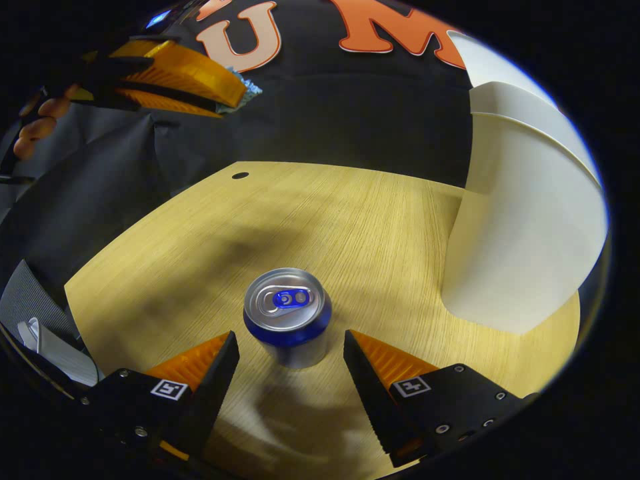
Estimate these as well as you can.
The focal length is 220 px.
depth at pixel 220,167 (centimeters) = 69.8
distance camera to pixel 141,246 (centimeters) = 35.1
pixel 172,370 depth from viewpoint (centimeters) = 7.0
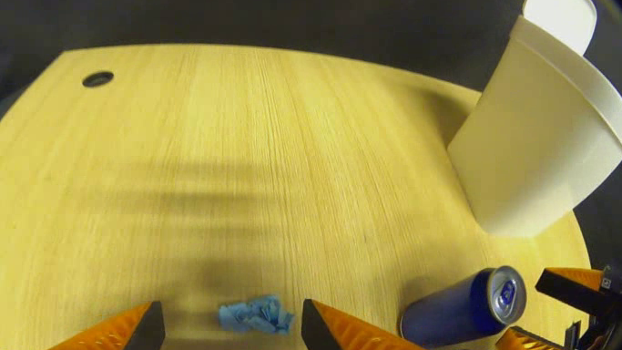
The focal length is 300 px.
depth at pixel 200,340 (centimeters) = 15.7
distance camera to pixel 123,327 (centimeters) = 9.4
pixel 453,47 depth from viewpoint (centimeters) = 52.9
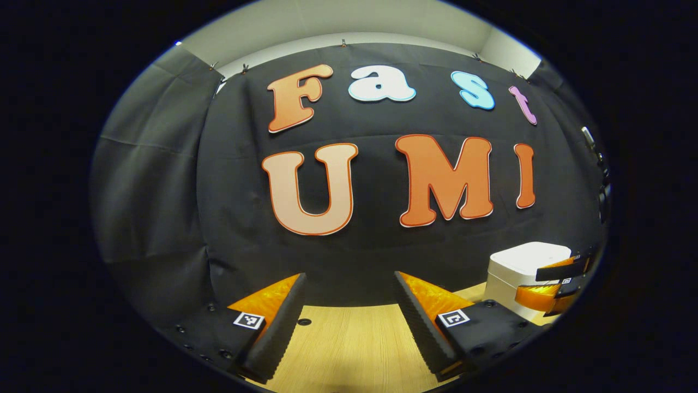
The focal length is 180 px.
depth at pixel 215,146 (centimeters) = 39.4
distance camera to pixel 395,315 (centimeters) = 42.4
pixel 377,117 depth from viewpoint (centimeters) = 41.1
